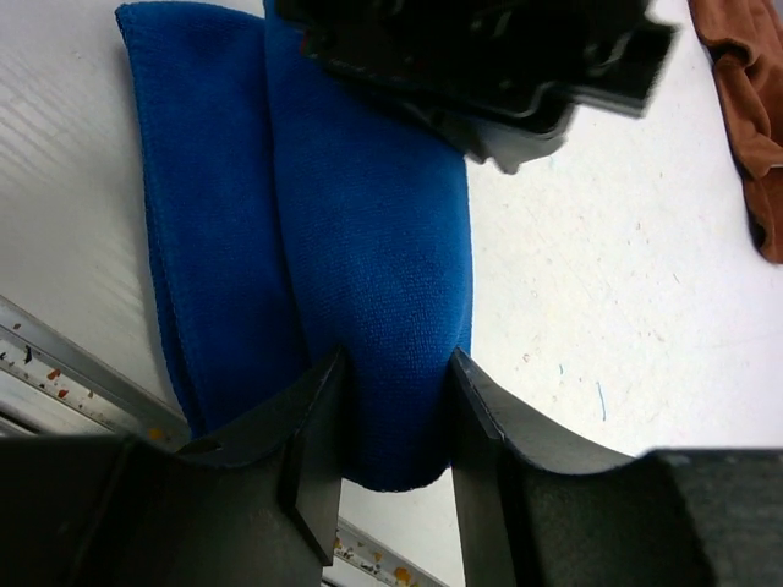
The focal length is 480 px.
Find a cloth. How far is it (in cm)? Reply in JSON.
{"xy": [308, 226], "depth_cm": 14.3}
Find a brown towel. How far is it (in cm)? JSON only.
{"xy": [740, 31], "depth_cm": 48.1}
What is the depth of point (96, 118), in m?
0.147
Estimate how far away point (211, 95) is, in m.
0.161
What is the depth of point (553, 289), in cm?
27.7
